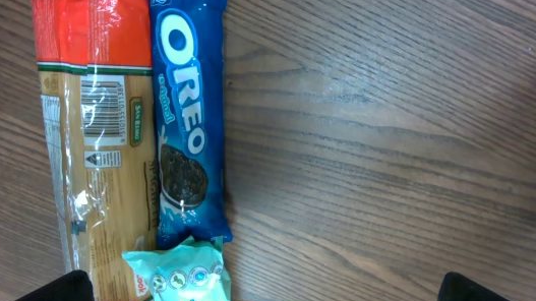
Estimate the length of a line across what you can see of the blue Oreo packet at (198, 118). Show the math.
True size ≈ 4.5 cm
Endpoints: (156, 119), (223, 118)
Size in pixels = √((223 - 156)² + (119 - 118)²) = 67 px
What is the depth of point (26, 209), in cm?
27.5
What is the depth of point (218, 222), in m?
0.248
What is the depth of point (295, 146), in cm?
25.8
